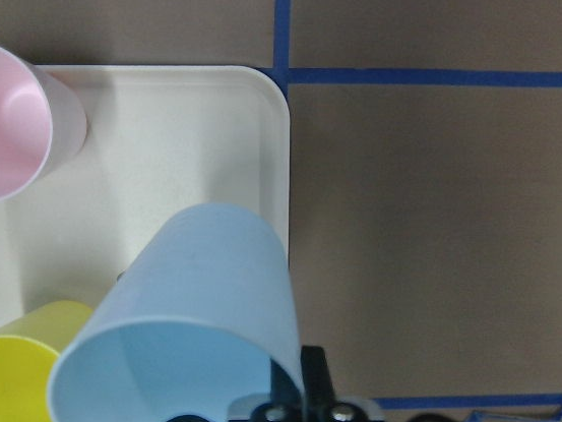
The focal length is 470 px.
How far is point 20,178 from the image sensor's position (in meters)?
0.26

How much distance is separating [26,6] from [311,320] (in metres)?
0.28

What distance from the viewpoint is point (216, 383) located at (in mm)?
182

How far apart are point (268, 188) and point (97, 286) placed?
0.14m

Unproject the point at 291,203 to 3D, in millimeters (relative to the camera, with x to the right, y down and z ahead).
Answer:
(7, -5, 325)

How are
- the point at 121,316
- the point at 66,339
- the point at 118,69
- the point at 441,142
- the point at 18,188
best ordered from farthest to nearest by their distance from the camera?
1. the point at 441,142
2. the point at 118,69
3. the point at 66,339
4. the point at 18,188
5. the point at 121,316

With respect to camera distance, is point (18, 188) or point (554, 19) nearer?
point (18, 188)

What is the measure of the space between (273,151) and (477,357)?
21.8 centimetres

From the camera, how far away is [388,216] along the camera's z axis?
1.087 ft

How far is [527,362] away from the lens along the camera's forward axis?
363mm

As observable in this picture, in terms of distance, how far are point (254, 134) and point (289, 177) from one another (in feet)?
0.12

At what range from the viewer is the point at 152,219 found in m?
0.32

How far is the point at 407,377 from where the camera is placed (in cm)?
35.8

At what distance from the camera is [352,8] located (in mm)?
301

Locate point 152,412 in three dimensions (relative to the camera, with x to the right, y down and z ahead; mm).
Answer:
(-43, 68, 159)

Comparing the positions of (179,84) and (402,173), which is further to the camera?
(402,173)

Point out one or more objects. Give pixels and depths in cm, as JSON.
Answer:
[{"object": "light blue cup", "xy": [183, 337], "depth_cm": 17.8}, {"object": "yellow cup", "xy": [0, 387], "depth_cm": 28.3}, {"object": "cream tray", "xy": [192, 132], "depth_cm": 30.8}]

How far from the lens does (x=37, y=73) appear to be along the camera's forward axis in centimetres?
22.9
